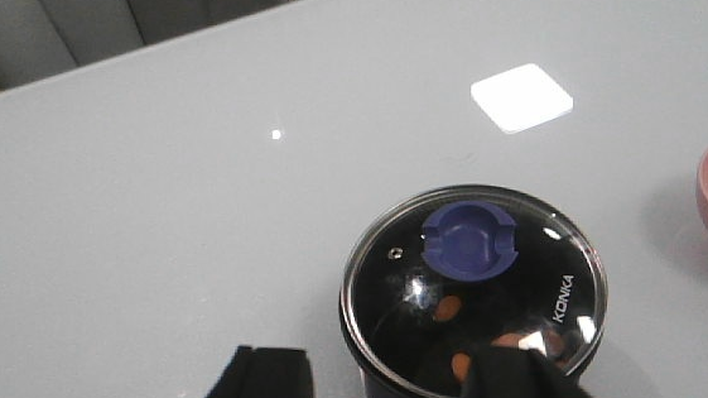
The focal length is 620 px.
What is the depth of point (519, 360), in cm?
11.3
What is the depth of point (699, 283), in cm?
50.1
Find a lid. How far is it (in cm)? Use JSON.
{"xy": [463, 268], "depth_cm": 36.1}
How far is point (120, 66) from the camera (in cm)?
80.9
